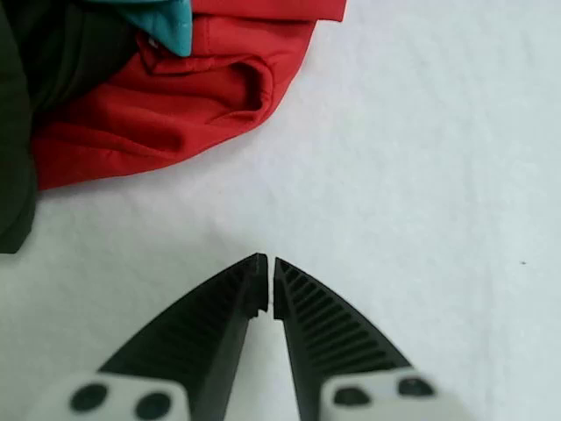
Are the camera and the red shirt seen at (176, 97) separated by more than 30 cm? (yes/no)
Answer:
No.
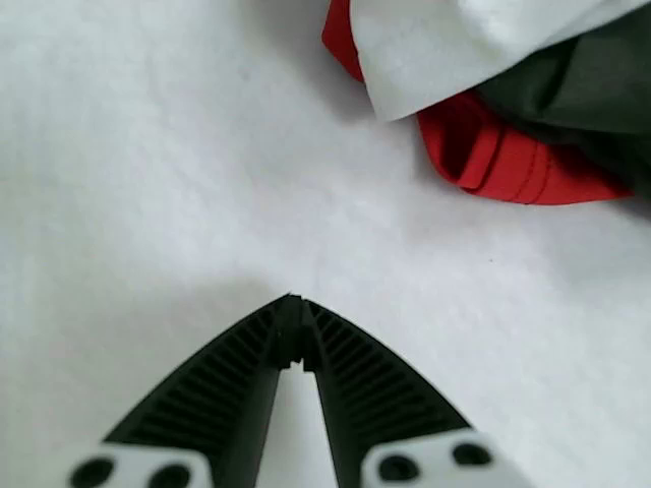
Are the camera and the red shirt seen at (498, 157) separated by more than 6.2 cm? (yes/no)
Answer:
Yes.
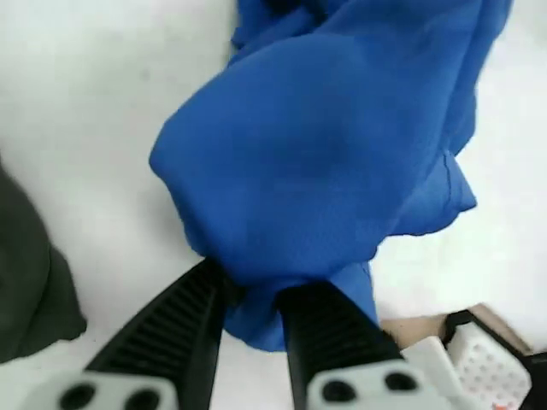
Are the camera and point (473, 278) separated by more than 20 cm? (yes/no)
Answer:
Yes.
